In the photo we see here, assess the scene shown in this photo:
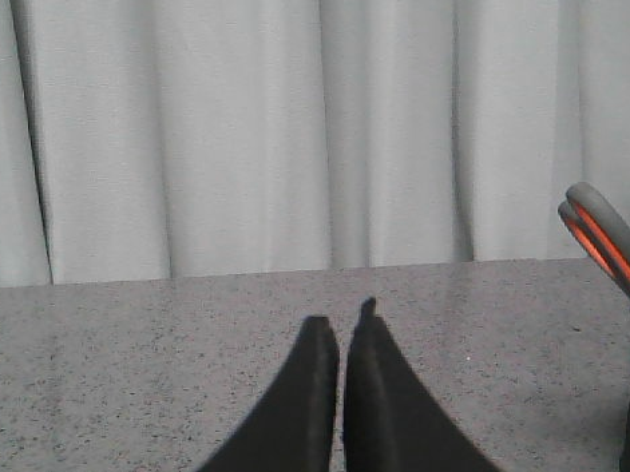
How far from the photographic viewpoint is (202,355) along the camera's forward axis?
0.50 metres

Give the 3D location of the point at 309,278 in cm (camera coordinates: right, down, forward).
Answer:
(-0.5, 4.1, 64.2)

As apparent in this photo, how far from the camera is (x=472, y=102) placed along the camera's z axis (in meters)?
0.65

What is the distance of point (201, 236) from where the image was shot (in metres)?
0.66

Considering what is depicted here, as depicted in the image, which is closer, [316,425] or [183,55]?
[316,425]

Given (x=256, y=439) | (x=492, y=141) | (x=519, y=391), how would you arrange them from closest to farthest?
(x=256, y=439) < (x=519, y=391) < (x=492, y=141)

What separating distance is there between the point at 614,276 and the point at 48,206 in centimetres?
47.9

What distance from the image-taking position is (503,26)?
61.7 cm

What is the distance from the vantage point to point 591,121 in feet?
2.30

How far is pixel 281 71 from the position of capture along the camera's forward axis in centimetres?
58.1

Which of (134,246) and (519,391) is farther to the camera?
(134,246)

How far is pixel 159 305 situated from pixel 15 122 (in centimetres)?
19.7

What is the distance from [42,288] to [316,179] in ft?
0.87

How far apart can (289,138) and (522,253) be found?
284mm

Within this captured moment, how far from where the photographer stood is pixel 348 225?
67.7 centimetres

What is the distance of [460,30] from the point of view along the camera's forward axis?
2.094 ft

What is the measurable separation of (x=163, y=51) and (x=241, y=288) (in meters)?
0.23

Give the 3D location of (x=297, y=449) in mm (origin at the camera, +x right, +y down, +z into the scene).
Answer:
(-2, 23, 75)

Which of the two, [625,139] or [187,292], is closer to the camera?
[187,292]

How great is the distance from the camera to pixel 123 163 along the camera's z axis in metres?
0.60

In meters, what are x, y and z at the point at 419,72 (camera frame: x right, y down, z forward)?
(0.100, -0.157, 0.619)

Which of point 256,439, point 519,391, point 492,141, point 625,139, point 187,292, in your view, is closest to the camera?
point 256,439

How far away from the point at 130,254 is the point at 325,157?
203 mm
